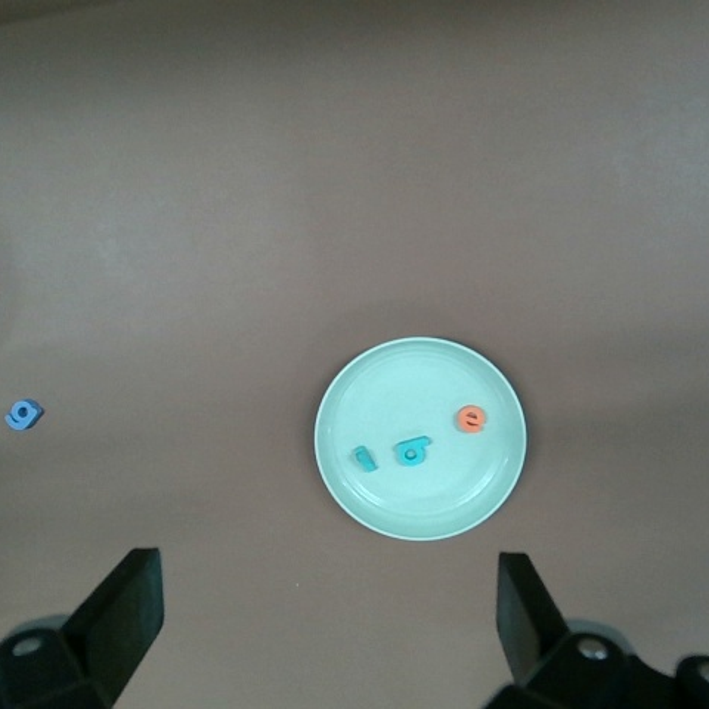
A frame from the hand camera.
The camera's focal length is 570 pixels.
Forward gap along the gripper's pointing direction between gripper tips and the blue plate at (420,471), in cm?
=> Roughly 38.8 centimeters ahead of the tips.
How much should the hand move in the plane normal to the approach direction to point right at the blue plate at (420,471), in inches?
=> Move the gripper 2.4 inches right and 3.9 inches down.
